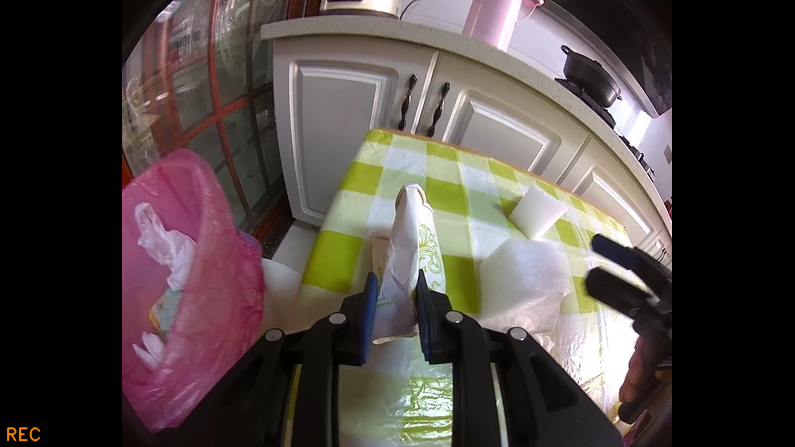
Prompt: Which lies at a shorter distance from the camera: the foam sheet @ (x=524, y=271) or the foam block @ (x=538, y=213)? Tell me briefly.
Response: The foam sheet.

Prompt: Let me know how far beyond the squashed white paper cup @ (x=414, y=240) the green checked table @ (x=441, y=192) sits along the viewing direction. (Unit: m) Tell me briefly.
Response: by 0.14 m

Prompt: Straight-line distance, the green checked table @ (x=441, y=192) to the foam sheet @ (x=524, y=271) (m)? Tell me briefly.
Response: ~0.15 m

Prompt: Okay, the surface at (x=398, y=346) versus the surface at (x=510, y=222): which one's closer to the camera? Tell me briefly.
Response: the surface at (x=398, y=346)

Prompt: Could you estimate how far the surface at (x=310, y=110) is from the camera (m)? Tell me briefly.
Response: Around 0.42 m.

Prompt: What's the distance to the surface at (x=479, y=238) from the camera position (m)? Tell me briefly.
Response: 0.22 m or so.

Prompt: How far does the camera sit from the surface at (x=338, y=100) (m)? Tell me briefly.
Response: 0.39 m, roughly.

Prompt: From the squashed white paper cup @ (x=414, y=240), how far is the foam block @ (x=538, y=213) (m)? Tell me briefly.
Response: 0.18 m or so.

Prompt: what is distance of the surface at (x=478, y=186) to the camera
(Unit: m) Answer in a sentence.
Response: Its depth is about 0.28 m.

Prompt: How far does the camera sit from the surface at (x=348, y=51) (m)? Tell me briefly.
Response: About 0.30 m from the camera.

